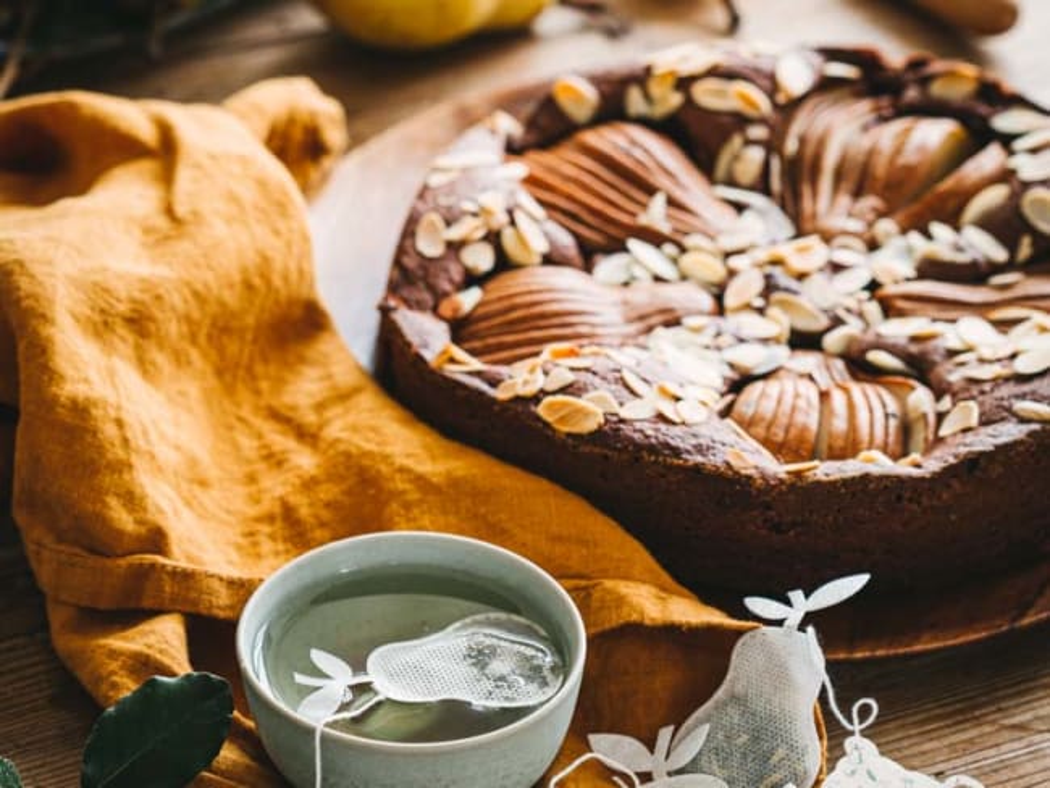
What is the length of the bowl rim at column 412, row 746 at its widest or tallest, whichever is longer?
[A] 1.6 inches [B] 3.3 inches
B
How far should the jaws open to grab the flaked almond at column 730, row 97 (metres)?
0.010 metres.
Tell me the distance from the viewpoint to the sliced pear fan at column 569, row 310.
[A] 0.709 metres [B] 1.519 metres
A
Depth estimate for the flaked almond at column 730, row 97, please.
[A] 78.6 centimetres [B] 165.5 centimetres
A
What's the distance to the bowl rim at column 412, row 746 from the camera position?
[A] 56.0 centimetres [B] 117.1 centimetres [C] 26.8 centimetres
A
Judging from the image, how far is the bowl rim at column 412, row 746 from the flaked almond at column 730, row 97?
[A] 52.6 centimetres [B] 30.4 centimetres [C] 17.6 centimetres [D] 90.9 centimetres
B
